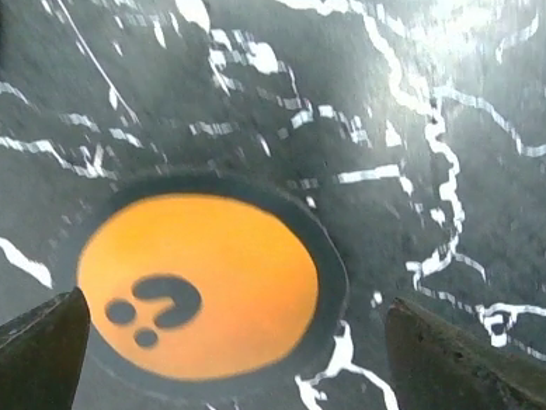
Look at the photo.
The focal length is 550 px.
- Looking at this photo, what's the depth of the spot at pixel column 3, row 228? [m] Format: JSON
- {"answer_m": 0.162}
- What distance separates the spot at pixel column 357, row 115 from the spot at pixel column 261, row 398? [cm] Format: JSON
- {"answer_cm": 10.0}
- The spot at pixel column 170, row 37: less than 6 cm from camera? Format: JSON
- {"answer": false}
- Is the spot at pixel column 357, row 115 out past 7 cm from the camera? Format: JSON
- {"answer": true}
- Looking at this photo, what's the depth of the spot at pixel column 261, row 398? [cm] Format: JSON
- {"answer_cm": 18.7}
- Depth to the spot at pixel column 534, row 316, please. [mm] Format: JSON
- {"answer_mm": 182}
